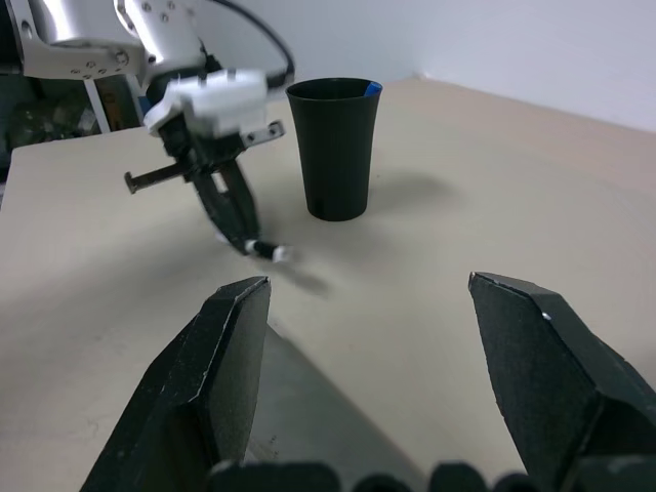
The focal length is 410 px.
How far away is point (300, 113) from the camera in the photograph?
328 millimetres

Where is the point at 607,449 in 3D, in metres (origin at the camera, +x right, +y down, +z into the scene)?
(0.043, 0.031, 0.061)

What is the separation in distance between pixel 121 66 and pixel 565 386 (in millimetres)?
324

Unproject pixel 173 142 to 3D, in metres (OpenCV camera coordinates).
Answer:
(-0.105, -0.073, 0.285)

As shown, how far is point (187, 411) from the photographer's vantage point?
6.0 cm

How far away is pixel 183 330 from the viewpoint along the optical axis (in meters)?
0.074

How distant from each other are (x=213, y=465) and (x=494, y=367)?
6.2cm

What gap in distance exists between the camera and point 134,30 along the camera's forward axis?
28.1cm

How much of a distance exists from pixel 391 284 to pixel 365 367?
8.0 cm

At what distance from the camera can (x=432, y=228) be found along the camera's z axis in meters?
0.362

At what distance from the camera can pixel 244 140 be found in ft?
0.869

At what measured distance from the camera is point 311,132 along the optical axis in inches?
13.03

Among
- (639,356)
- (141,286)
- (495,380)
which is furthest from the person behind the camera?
(141,286)

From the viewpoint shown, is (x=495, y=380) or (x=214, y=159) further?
(x=214, y=159)

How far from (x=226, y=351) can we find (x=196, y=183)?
0.814ft

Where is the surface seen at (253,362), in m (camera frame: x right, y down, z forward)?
(-0.015, 0.025, 0.086)

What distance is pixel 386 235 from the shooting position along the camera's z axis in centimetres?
35.4

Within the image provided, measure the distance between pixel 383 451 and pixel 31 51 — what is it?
1.010ft

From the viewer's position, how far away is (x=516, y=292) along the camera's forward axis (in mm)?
81

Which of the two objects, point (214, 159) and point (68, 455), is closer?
point (68, 455)

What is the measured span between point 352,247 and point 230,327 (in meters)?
0.269

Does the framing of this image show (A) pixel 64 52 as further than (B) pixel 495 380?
Yes

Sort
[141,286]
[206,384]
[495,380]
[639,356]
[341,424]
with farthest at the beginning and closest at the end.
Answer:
[141,286], [639,356], [341,424], [495,380], [206,384]
